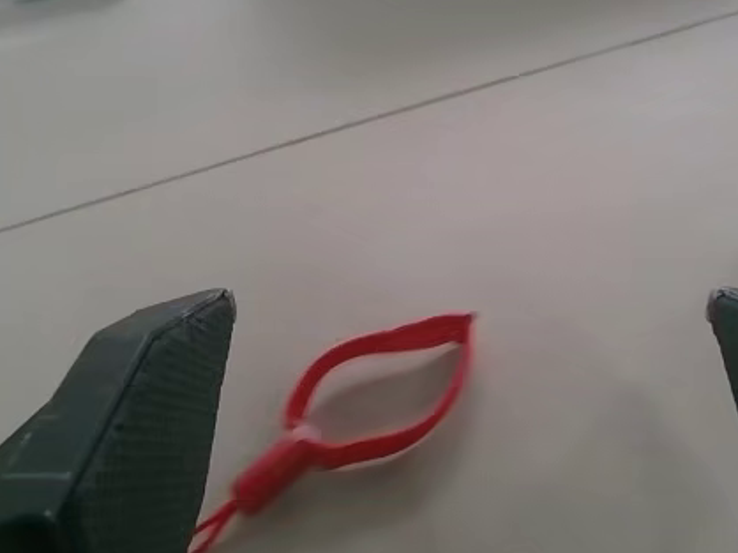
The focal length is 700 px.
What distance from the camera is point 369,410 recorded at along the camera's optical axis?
150 millimetres

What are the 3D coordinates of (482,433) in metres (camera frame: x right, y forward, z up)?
(0.023, 0.142, -0.032)

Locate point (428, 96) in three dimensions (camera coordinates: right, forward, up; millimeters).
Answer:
(21, 245, 64)

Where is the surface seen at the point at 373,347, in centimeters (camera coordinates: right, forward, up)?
(0.1, 15.6, -1.6)

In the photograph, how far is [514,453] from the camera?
0.14m

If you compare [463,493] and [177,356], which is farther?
[463,493]

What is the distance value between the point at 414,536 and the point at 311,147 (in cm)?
13.7

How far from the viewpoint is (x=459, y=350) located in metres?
0.16

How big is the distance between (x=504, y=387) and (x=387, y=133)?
0.362ft

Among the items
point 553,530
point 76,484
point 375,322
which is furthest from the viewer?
point 375,322

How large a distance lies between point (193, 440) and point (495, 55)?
216 mm

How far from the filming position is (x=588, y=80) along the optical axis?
245mm

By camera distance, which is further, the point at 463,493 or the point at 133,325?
the point at 463,493

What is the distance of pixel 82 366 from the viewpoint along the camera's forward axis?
0.07 meters

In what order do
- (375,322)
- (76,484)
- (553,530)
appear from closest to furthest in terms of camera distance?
(76,484), (553,530), (375,322)

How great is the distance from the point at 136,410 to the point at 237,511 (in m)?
0.07

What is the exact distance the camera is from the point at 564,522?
125 millimetres

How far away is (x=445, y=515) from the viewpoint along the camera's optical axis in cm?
13.0

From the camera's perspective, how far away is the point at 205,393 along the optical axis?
0.09 meters

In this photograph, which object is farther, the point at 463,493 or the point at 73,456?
the point at 463,493

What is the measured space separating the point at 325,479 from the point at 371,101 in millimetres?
146

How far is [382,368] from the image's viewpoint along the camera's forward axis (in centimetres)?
15.9

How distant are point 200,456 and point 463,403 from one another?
74 mm
